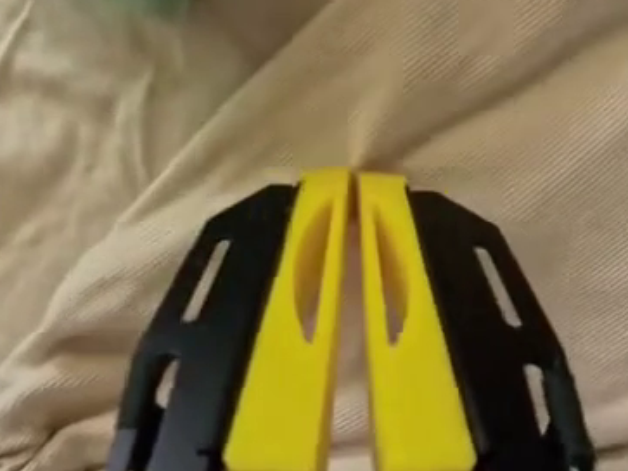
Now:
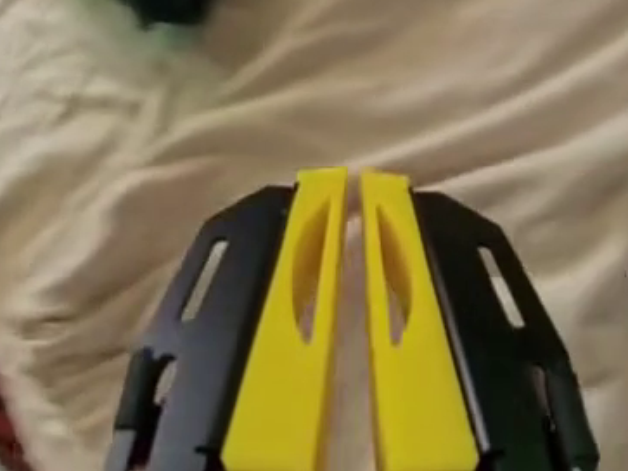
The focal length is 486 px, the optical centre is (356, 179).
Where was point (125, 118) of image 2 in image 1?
[88, 119]
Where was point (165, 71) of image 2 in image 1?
[147, 52]
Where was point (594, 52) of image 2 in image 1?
out of view
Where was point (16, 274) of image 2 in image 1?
out of view
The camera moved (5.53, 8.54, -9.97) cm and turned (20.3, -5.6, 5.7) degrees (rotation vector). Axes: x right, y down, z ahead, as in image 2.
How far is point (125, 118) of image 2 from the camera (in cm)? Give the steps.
In image 1: (88, 119)
Lens distortion: too large to triangulate
Depth by eye ≈ 27.4 cm
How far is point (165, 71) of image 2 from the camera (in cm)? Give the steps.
In image 1: (147, 52)
Lens distortion: too large to triangulate
Depth by eye ≈ 27.7 cm
